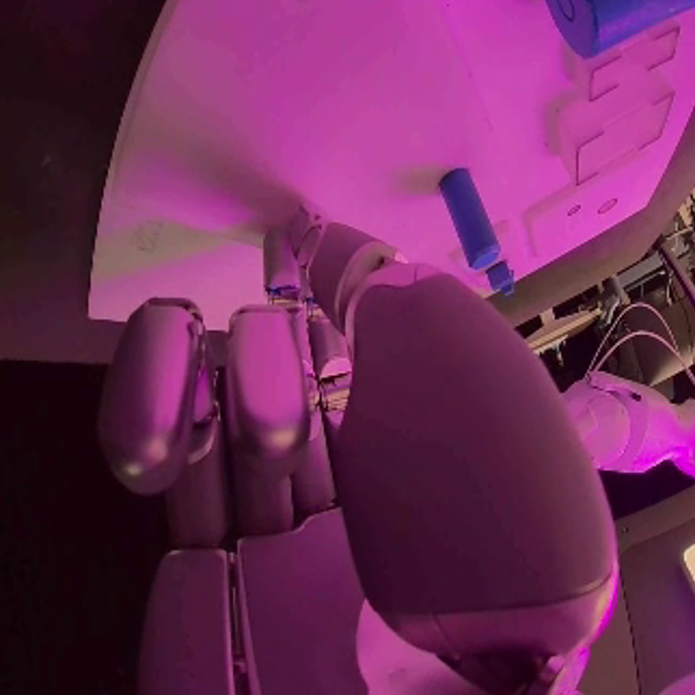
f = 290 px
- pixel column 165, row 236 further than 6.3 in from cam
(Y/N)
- N
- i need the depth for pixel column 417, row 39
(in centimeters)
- Roughly 7.3 cm
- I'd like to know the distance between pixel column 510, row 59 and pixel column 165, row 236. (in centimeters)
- Roughly 16.5 cm
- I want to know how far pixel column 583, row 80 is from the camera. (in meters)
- Roughly 0.078 m
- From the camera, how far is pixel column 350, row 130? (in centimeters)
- Roughly 10.1 cm
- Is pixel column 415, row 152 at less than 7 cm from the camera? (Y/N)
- N
